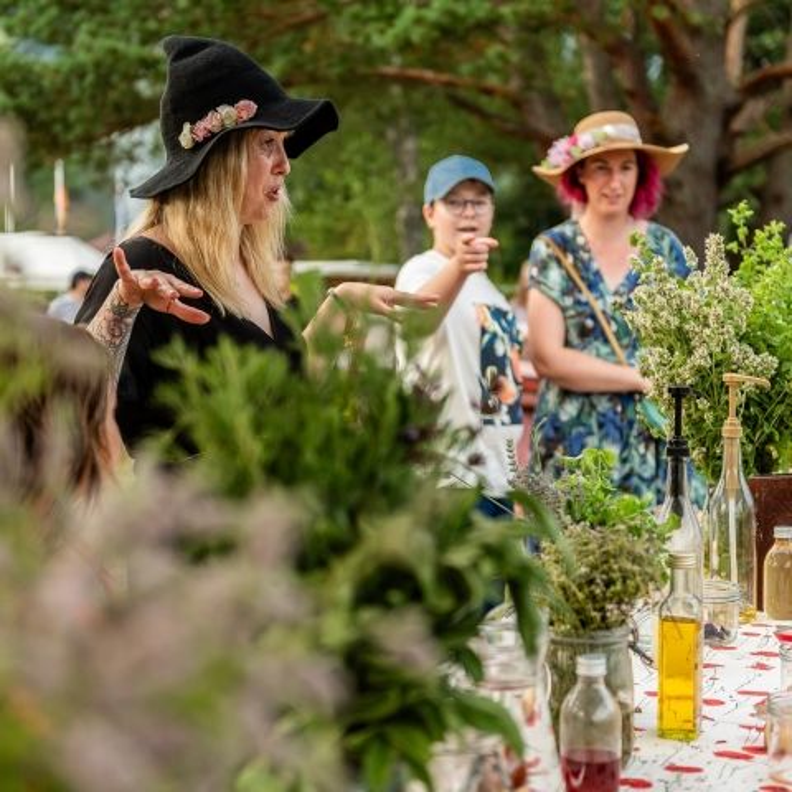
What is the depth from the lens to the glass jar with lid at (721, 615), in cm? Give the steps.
Opposite edges: (722, 579), (722, 644)
Actual size across the view ≈ 10.8 cm
Apparent size = 644 - 579 = 65 px
Focal length ≈ 1430 px
Distance = focal length · actual size / apparent size = 1430 · 10.8 / 65 = 237.6 cm
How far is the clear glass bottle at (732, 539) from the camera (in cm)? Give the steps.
Opposite edges: (740, 441), (740, 614)
Actual size across the view ≈ 31.1 cm
Apparent size = 614 - 441 = 173 px
Distance = focal length · actual size / apparent size = 1430 · 31.1 / 173 = 257.1 cm
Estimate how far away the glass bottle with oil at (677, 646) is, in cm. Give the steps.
Opposite edges: (681, 550), (677, 740)
Actual size across the view ≈ 25.4 cm
Apparent size = √((681 - 677)² + (740 - 550)²) = 190 px
Distance = focal length · actual size / apparent size = 1430 · 25.4 / 190 = 191.2 cm
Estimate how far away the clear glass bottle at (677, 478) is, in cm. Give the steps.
Opposite edges: (674, 385), (694, 593)
Actual size across the view ≈ 32.7 cm
Apparent size = √((694 - 674)² + (593 - 385)²) = 209 px
Distance = focal length · actual size / apparent size = 1430 · 32.7 / 209 = 223.7 cm
